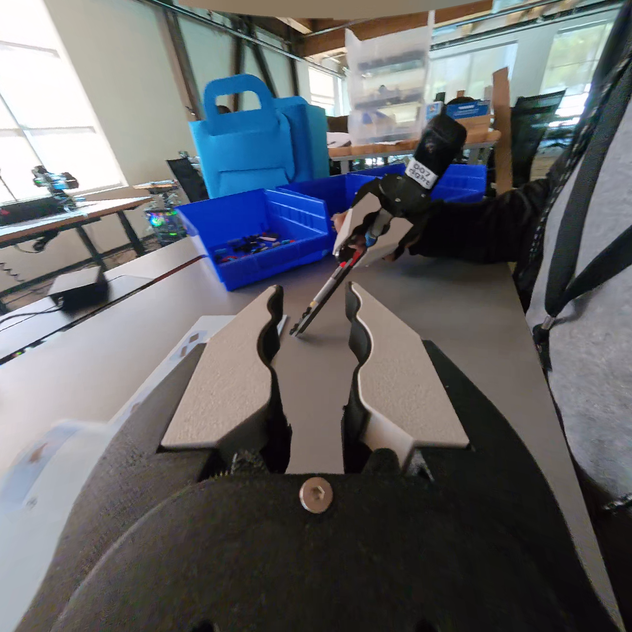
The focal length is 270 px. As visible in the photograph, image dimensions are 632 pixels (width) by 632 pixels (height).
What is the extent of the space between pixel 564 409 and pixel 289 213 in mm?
526

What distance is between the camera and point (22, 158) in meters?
2.81

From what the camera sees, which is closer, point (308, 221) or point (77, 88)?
point (308, 221)

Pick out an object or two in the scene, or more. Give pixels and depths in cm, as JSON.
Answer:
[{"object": "blue bin", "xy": [260, 236], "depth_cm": 64.8}, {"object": "grey table", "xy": [427, 308], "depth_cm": 34.1}]

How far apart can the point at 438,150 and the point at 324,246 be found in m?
0.23

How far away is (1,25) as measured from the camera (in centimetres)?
257.3

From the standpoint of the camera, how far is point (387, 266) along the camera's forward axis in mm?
456

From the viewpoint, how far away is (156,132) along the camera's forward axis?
3.89 meters

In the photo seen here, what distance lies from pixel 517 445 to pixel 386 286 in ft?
1.15

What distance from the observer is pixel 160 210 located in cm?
321.0

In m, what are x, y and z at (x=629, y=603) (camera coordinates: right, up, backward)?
(0.154, -0.141, -0.130)

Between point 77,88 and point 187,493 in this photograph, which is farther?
point 77,88

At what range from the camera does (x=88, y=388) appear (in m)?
0.28

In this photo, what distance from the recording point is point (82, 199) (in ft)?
7.80

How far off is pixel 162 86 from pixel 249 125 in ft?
15.78

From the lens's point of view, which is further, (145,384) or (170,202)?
(170,202)

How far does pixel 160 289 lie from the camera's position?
0.47 metres

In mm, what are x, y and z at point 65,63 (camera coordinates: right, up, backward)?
(-2833, 2848, -2993)
